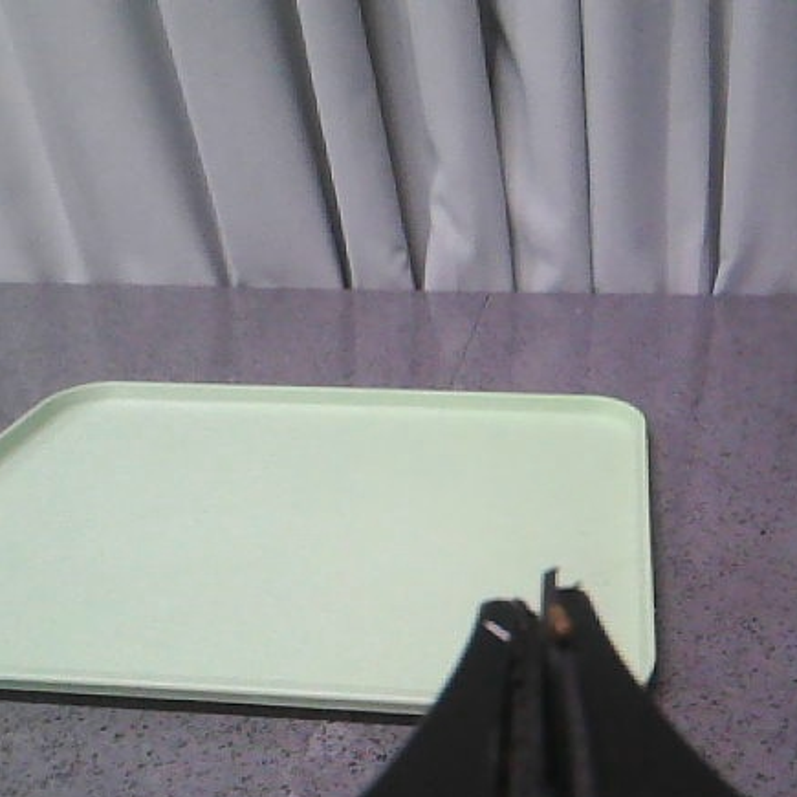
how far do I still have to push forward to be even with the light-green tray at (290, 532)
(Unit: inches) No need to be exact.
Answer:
12 in
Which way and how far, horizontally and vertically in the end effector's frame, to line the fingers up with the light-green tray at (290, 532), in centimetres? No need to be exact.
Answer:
Left 12 cm, down 14 cm
